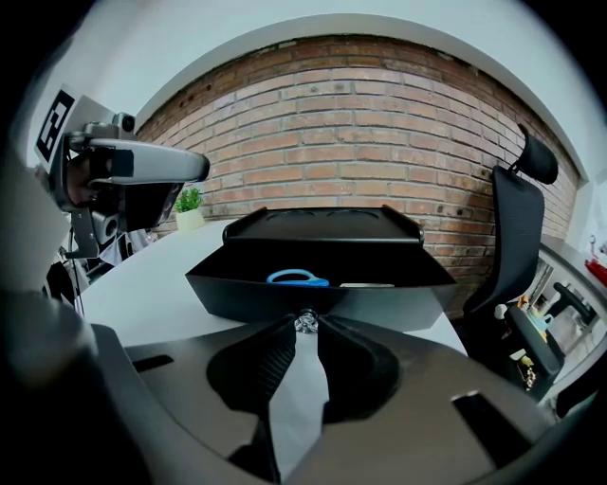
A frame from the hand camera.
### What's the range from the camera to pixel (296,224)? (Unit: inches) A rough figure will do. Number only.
8

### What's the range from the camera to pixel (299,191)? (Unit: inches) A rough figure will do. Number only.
21

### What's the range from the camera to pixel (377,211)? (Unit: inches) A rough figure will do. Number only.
10

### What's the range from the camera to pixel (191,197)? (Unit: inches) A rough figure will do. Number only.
19

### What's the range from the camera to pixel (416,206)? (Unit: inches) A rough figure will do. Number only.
18

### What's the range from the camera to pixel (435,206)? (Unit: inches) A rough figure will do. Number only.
18

